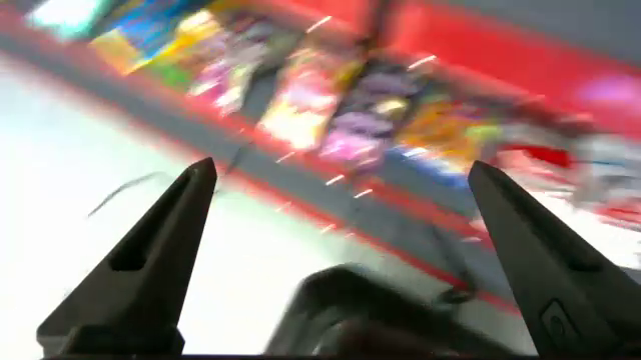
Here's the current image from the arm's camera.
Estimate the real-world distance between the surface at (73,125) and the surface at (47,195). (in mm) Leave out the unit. 272
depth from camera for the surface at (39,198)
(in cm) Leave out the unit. 111.5
